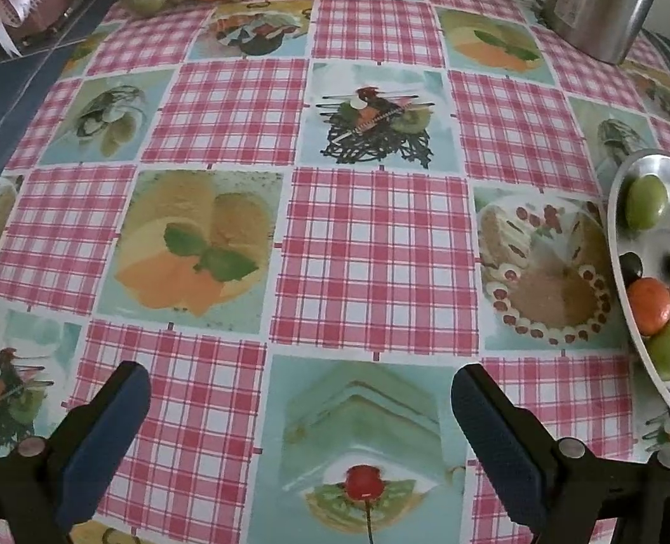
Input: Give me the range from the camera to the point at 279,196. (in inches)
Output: Close to 10.2 inches.
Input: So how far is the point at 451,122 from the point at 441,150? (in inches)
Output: That's roughly 1.3 inches.
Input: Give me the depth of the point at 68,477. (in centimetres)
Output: Roughly 5.5 centimetres from the viewpoint.
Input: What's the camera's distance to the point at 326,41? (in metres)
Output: Maybe 0.322 metres.
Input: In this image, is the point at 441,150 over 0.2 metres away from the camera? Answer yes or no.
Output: yes
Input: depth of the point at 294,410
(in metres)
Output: Approximately 0.205 metres.
